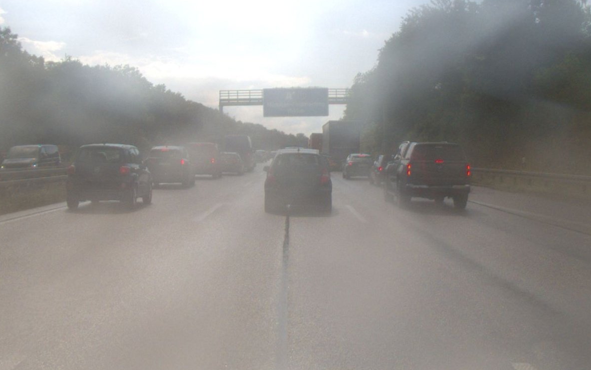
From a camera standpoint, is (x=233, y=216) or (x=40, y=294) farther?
(x=233, y=216)

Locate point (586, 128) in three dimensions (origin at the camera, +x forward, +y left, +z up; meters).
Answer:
(46.26, -16.92, 3.15)

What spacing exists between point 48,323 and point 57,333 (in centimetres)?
48

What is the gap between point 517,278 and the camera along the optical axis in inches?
395

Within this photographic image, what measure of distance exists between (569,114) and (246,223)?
1474 inches

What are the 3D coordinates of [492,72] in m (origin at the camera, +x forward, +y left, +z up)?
(53.07, -13.09, 7.16)

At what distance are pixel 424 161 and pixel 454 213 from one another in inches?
61.6

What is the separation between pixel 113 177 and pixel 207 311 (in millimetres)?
13203

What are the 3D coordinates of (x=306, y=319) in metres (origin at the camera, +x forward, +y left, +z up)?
(7.34, -0.10, -1.15)

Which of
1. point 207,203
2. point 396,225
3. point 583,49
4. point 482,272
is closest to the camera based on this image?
point 482,272

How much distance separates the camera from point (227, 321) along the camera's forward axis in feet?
24.3

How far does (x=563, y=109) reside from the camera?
165ft

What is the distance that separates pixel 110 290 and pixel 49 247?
4284 mm

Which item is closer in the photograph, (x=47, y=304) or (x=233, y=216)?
(x=47, y=304)

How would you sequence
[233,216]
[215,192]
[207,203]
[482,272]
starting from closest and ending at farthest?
[482,272] → [233,216] → [207,203] → [215,192]

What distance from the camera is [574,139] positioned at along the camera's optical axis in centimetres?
4602

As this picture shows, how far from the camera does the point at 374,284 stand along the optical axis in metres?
9.34

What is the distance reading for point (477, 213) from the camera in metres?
20.5

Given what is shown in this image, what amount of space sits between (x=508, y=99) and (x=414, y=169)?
113 feet

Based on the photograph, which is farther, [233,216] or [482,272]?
[233,216]

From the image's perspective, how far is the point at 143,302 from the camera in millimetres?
8210

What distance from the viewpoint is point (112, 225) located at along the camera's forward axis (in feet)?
54.8

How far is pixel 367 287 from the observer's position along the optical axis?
9.21 m
